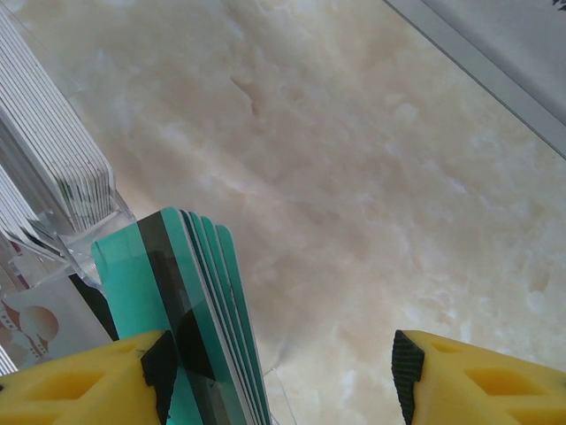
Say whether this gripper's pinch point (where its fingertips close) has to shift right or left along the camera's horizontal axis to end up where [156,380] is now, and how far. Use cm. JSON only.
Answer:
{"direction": "left", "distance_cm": 3.0}

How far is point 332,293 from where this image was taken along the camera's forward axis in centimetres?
20.9

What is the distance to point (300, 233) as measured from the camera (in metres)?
0.210

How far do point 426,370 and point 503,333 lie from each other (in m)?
0.191

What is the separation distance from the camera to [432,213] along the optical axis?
0.734ft

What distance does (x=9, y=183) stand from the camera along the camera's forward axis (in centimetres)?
10.1

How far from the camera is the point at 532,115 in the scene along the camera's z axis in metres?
0.243

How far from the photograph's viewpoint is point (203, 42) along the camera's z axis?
214 millimetres

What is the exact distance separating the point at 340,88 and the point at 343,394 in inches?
7.43

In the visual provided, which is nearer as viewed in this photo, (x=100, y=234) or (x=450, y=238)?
(x=100, y=234)

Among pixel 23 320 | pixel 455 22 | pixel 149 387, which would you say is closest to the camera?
pixel 149 387

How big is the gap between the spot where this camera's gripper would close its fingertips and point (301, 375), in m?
0.123

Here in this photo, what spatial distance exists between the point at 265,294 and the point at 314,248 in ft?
0.130

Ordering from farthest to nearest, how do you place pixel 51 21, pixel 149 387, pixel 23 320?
pixel 51 21 > pixel 23 320 > pixel 149 387

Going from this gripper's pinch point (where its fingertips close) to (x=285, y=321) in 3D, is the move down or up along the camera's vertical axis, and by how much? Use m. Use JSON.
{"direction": "down", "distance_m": 0.026}

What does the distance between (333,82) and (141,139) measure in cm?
12.4

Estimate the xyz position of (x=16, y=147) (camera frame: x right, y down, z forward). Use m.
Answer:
(-0.079, -0.020, 0.102)

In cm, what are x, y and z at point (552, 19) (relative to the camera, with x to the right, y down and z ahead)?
(16.9, -12.3, 21.6)

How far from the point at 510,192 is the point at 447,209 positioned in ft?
0.162

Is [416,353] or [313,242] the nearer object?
[416,353]

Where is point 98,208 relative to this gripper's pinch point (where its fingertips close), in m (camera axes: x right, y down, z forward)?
(-0.057, -0.038, 0.012)

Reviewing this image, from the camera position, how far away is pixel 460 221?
0.226m

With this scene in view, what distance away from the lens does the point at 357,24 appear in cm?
23.0

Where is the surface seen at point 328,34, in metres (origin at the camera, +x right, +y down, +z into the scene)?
(0.030, -0.119, 0.227)

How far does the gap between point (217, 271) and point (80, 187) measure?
4.2cm

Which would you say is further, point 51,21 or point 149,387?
point 51,21

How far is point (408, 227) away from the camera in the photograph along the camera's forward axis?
220 mm
